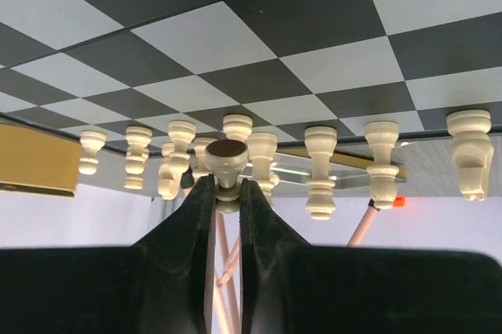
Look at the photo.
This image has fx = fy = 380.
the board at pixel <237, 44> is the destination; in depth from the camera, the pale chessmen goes closer
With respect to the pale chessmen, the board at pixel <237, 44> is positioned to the left in the frame.
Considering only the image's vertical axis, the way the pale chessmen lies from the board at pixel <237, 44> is down.
